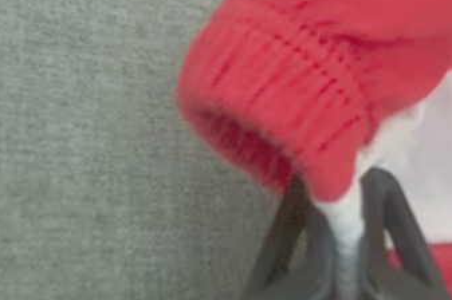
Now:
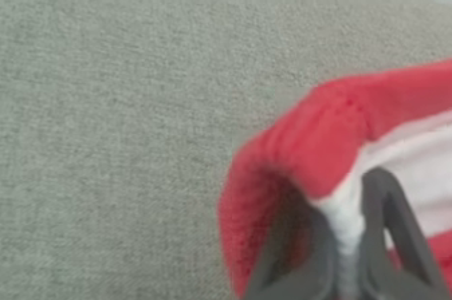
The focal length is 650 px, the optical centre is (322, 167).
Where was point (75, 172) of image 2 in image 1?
out of view
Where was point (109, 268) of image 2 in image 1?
out of view
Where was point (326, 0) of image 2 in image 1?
out of view
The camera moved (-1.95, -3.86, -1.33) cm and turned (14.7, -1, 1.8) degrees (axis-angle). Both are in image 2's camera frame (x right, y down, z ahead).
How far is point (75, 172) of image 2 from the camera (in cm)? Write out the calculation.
In image 1: out of view, so can't triangulate
Depth by eye: about 16.6 cm
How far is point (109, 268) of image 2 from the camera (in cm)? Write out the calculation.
In image 1: out of view, so can't triangulate
Depth by eye: about 15.1 cm
